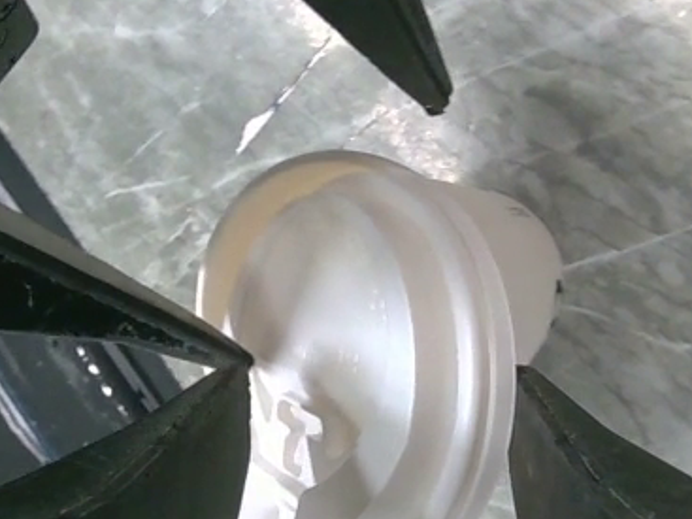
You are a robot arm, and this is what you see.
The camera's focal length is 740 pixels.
Q1. How far does the spot at <681, 412> lie from the point of view of this shot?
(A) 12.0 cm
(B) 5.8 cm
(C) 24.7 cm
(D) 2.8 cm
A1. C

Q2. How far does the spot at <496, 319> lie from the point of view of this shot?
(A) 48.5 cm
(B) 13.1 cm
(C) 20.3 cm
(D) 31.4 cm
A2. B

Q3. How far does the spot at <255, 514> lie from the point of view of this shot?
(A) 31.7 cm
(B) 7.9 cm
(C) 15.8 cm
A3. C

Q4. How far does the spot at <42, 216> lie from the point of view of this shot?
(A) 39.2 cm
(B) 18.2 cm
A4. A

